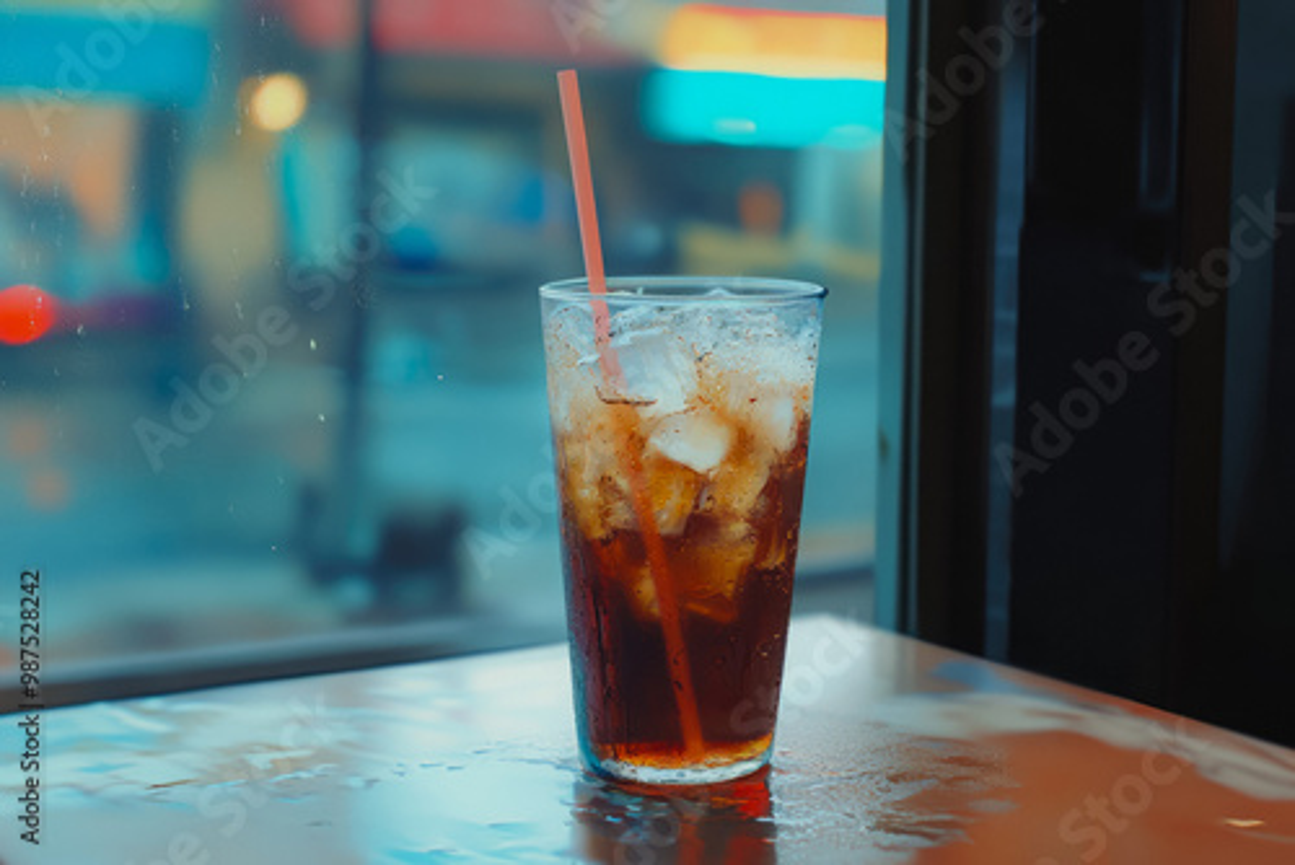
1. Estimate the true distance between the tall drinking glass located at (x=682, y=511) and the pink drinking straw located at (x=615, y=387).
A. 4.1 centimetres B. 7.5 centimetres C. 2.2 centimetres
A
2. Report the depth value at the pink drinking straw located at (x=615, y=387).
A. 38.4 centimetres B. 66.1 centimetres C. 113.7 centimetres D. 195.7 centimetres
B
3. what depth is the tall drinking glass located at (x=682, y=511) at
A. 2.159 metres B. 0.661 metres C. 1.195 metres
B
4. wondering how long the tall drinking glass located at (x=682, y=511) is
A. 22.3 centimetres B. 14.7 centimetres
B
